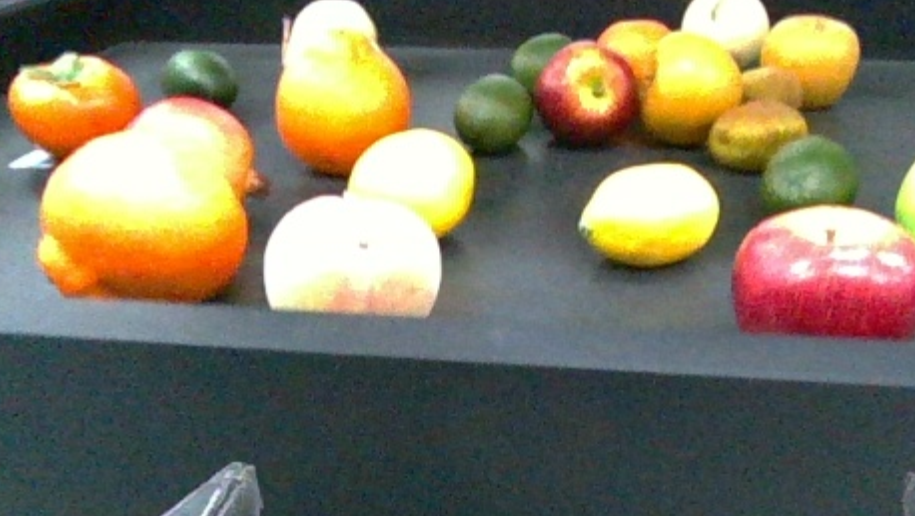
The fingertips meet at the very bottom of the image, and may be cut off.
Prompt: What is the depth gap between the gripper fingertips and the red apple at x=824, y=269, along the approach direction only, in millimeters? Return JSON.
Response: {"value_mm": 226}

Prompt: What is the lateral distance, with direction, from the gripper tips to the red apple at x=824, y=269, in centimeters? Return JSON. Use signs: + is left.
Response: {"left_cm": -12.3}

